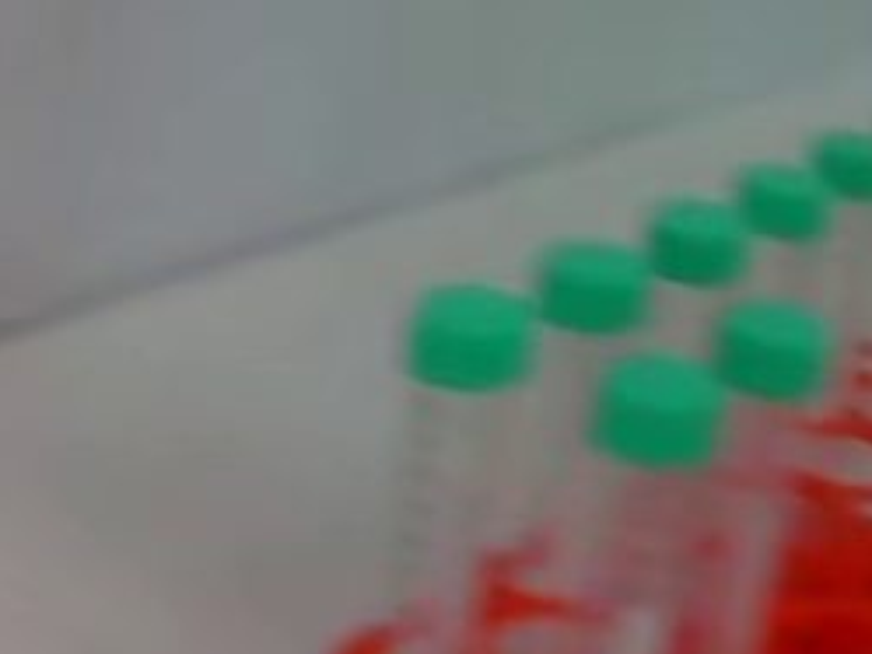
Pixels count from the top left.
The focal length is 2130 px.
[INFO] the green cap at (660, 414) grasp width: 0.8 in.
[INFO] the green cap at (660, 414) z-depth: 13.1 in.
